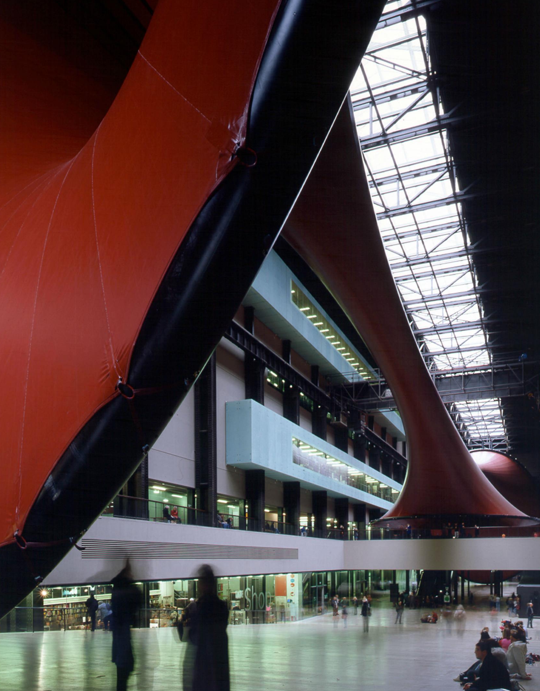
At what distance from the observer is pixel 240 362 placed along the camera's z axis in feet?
104

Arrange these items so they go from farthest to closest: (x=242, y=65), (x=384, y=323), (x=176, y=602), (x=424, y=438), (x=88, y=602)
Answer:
(x=176, y=602) > (x=88, y=602) > (x=424, y=438) > (x=384, y=323) > (x=242, y=65)

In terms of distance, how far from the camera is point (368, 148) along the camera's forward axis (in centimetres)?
2208

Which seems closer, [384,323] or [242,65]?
[242,65]

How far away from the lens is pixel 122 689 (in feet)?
15.9

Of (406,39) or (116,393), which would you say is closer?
(116,393)

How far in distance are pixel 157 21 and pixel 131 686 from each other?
9047 mm

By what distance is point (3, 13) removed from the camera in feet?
13.1

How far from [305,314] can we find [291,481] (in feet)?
30.7

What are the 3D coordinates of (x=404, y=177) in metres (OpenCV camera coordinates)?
(4.83, -6.02, 24.07)

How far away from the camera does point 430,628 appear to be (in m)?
24.2

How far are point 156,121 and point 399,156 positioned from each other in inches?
857

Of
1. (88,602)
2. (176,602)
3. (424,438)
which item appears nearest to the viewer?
(424,438)

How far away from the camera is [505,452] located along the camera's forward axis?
211 feet

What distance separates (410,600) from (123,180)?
3897cm

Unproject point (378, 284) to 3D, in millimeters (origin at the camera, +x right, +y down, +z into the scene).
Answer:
(1348, -761, 8339)

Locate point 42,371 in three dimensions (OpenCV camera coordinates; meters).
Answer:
(-0.97, 0.11, 2.83)

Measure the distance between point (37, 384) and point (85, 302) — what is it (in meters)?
0.44

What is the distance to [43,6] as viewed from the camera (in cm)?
402

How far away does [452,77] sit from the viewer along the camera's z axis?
18.3 metres

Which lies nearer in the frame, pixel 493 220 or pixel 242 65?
pixel 242 65

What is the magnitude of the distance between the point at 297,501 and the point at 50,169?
113 feet

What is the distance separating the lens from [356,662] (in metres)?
13.7
